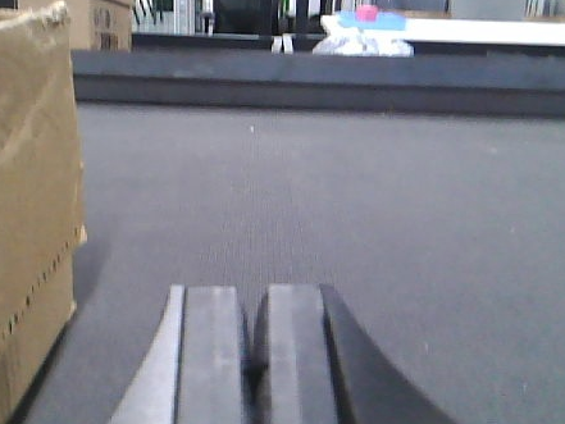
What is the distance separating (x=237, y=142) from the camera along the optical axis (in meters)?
0.796

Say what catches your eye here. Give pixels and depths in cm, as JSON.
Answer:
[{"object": "grey-blue tabletop", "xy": [417, 206], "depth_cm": 62.4}]

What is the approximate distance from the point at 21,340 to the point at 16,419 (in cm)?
8.7

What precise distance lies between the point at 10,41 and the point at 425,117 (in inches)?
29.71

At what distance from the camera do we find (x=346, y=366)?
0.311 ft

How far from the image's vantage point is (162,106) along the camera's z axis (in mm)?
988

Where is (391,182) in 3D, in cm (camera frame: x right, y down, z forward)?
(11.6, -3.2, 68.4)

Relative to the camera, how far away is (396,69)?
1.012m

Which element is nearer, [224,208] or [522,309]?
[522,309]

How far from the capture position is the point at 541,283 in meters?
0.492

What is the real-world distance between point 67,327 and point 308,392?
34.4 centimetres

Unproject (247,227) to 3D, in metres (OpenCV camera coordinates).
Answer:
(-0.031, 0.014, 0.568)

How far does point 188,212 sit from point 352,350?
19.78 inches

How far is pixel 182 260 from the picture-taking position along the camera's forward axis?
508 mm

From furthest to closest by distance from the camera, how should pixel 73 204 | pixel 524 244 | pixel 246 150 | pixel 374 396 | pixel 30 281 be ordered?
pixel 246 150
pixel 524 244
pixel 73 204
pixel 30 281
pixel 374 396

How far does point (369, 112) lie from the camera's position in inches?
37.99

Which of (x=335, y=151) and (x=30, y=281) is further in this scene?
(x=335, y=151)

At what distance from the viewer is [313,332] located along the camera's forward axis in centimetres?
10.3
